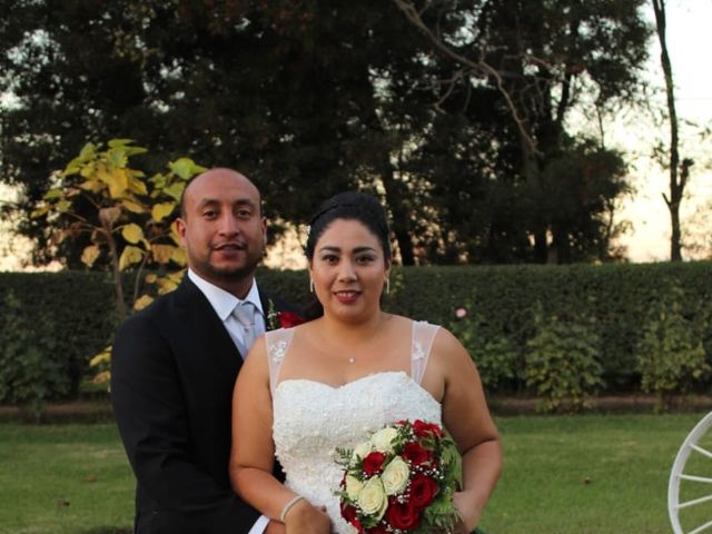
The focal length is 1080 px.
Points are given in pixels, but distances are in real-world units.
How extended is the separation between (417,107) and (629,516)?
9.81m

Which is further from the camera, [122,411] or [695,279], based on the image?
[695,279]

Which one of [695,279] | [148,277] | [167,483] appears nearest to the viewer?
[167,483]

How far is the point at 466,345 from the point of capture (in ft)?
41.6

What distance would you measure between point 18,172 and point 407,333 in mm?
13351

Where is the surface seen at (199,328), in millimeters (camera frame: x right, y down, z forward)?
(-483, 191, 3324)

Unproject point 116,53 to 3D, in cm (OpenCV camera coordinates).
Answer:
(-321, -285, 1441)

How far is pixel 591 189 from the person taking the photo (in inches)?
565

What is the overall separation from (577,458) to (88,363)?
20.7 feet

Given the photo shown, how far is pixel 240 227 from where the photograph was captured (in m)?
3.42

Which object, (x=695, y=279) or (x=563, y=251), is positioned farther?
(x=563, y=251)

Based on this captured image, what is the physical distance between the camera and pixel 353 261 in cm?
307

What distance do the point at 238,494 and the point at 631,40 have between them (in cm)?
1396

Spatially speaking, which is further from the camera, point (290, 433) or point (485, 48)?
point (485, 48)

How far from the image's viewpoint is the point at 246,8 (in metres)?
13.8

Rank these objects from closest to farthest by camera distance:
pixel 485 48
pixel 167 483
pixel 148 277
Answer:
pixel 167 483
pixel 148 277
pixel 485 48

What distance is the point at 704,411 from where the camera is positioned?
41.3ft

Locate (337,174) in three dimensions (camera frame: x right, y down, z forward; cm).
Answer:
(-25, -128, 1480)

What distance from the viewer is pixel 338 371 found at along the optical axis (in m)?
3.14

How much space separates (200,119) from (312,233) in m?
11.3

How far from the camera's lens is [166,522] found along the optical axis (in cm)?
316

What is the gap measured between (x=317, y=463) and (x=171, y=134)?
1180 cm

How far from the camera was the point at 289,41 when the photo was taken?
1425 cm
